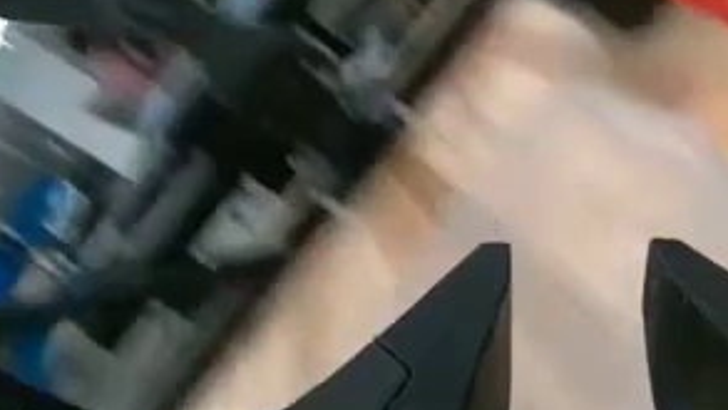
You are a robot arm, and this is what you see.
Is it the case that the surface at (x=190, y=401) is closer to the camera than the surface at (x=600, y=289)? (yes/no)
no
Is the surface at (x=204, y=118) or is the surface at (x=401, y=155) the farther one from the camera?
the surface at (x=204, y=118)
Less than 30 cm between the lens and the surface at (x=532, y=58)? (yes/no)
no
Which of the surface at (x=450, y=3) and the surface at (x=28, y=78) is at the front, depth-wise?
the surface at (x=450, y=3)
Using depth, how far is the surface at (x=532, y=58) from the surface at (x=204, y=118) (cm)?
77.2 cm
